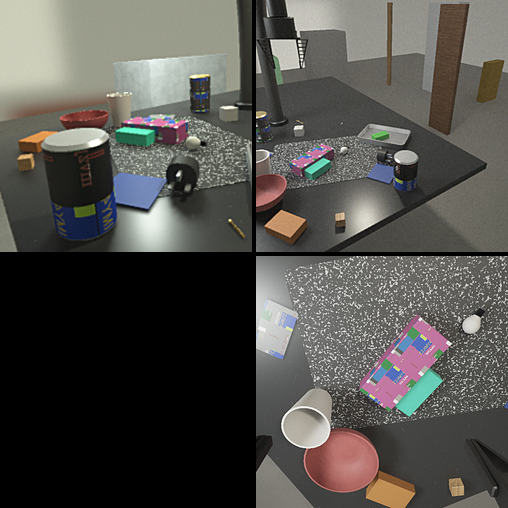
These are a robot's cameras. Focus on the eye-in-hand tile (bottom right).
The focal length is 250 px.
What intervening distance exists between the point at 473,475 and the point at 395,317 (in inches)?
14.47

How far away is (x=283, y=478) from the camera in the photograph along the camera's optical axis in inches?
53.60

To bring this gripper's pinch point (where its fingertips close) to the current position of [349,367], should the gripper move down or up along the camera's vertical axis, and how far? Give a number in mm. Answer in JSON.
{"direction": "up", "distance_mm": 51}

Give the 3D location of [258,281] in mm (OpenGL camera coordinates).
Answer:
(-192, 156, -386)

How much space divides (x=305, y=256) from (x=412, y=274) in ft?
0.535

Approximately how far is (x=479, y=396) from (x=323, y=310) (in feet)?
1.029

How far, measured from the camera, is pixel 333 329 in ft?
1.363

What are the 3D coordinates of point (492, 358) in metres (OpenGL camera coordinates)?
(0.188, 0.041, -0.443)

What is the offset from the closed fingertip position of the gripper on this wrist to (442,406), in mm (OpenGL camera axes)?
(118, -21, -370)

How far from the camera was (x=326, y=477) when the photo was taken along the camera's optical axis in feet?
1.612

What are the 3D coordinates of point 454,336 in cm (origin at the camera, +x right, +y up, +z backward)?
(12.0, 7.5, -42.7)

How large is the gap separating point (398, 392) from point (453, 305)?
0.541 ft

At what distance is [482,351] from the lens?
1.437ft

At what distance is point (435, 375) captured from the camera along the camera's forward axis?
42.2 centimetres

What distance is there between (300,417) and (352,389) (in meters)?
0.102

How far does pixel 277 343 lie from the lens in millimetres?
420

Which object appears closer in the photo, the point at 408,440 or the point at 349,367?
the point at 349,367

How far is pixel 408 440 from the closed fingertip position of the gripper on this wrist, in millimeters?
412

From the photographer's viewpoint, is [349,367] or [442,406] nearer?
[349,367]

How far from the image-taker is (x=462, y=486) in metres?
0.517

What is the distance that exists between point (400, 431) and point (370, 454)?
74 millimetres

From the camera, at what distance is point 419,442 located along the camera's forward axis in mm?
504

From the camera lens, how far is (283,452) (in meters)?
0.503
